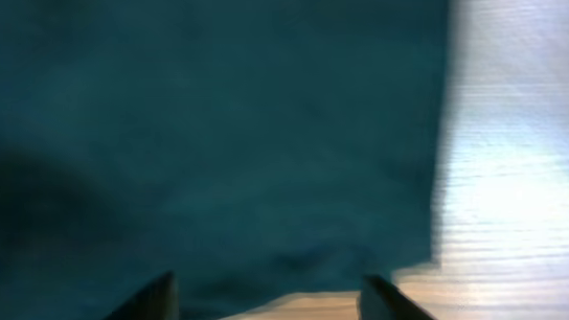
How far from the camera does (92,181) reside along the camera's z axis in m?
0.221

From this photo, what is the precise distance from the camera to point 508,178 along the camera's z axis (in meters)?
0.215

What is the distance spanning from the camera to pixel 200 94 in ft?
0.635

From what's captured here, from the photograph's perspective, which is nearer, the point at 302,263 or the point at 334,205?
the point at 334,205

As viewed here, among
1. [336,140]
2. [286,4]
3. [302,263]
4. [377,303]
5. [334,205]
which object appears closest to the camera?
[377,303]

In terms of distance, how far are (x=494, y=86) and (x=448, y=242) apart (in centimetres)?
11.0

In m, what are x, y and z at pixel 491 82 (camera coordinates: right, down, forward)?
(0.113, -0.043, 0.188)

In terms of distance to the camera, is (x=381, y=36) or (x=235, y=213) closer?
(x=381, y=36)

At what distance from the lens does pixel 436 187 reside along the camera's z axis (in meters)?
0.219

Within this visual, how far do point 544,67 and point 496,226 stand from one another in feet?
0.349

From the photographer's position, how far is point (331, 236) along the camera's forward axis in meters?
0.238

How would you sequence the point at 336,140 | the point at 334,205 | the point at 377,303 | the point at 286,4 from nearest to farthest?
1. the point at 377,303
2. the point at 286,4
3. the point at 336,140
4. the point at 334,205

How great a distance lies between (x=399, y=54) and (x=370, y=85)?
21mm

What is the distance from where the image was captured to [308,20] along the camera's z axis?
0.576 ft

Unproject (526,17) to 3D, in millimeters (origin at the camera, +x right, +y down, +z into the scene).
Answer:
(122, -72, 174)

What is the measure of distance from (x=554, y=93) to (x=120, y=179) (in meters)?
0.265

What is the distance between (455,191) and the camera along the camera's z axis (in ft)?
0.722

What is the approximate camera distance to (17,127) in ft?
0.668

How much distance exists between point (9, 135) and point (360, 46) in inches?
8.59

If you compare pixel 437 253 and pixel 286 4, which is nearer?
pixel 286 4

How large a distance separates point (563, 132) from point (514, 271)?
0.361ft

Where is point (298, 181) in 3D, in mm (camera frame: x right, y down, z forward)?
(9, 14, 219)

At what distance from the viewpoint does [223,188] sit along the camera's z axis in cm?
22.2
